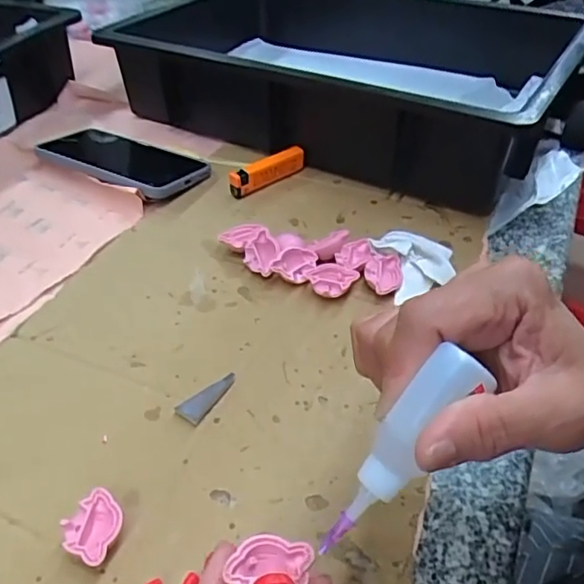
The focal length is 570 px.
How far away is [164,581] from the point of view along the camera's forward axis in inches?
10.71

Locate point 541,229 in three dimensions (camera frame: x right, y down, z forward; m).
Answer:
(0.220, -0.055, 0.504)

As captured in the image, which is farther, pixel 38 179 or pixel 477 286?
pixel 38 179

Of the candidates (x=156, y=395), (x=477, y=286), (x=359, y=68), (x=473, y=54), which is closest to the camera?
(x=477, y=286)

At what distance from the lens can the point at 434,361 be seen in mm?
207

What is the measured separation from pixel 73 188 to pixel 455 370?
1.405ft

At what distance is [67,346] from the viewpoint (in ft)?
1.244

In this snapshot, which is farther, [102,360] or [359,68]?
[359,68]

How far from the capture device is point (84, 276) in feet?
1.391

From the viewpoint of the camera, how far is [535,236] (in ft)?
1.621

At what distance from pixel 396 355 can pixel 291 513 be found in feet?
0.440

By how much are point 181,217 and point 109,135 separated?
14.8 cm

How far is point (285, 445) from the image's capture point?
0.329 metres

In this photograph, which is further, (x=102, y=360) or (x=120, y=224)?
(x=120, y=224)

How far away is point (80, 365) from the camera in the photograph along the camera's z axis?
36.9 centimetres

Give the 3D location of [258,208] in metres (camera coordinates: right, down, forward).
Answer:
(-0.029, -0.074, 0.502)

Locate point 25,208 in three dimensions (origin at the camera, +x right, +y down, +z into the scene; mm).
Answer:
(-231, -72, 495)

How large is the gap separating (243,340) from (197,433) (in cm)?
7.8

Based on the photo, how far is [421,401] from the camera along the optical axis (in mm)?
205

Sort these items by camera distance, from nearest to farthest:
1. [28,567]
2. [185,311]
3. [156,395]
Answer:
[28,567]
[156,395]
[185,311]

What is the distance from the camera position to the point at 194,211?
49.1 centimetres

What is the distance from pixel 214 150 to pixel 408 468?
44.3cm

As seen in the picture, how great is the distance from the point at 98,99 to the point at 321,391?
0.449 m
